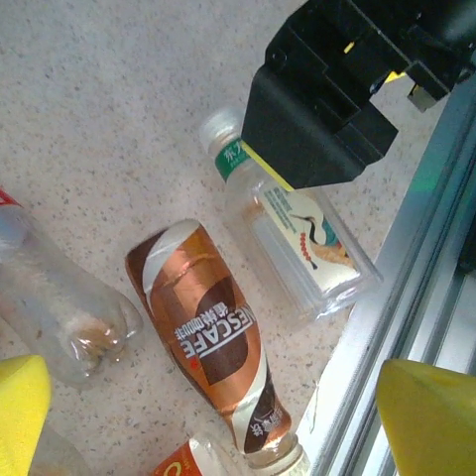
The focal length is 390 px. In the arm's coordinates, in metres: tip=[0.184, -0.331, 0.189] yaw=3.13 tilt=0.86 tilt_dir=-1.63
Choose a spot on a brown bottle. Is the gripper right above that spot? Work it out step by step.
Brown bottle: at (206, 347)
Spot straight below the gripper: (200, 389)
Error right in the picture ≈ 0.003 m
Error up in the picture ≈ 0.021 m
Picture right, in the arm's axes = (cos(yaw), sin(yaw)) = (cos(3.13), sin(3.13)) = (-1.000, 0.012)
Picture up, in the arm's axes = (-sin(yaw), cos(yaw)) = (-0.012, -1.000)
Move = error right × picture right + error up × picture up = 0.003 × (-1.000, 0.012) + 0.021 × (-0.012, -1.000) = (-0.003, -0.021) m
Goal = tip + move = (0.184, -0.331) + (-0.003, -0.021) = (0.181, -0.352) m
Length of the move = √((-0.003)² + (-0.021)²) = 0.021 m
Lined up (within 0.02 m)? 0.021 ≥ 0.02, so no
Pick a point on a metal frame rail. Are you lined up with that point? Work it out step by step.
Metal frame rail: at (423, 288)
Spot straight below the gripper: (200, 389)
Error right in the picture ≈ 0.168 m
Error up in the picture ≈ 0.072 m
Picture right, in the arm's axes = (cos(yaw), sin(yaw)) = (cos(3.13), sin(3.13)) = (-1.000, 0.012)
Picture up, in the arm's axes = (-sin(yaw), cos(yaw)) = (-0.012, -1.000)
Move = error right × picture right + error up × picture up = 0.168 × (-1.000, 0.012) + 0.072 × (-0.012, -1.000) = (-0.169, -0.070) m
Goal = tip + move = (0.184, -0.331) + (-0.169, -0.070) = (0.015, -0.401) m
Length of the move = √((-0.169)² + (-0.070)²) = 0.183 m
Lined up (within 0.02 m)? 0.183 ≥ 0.02, so no
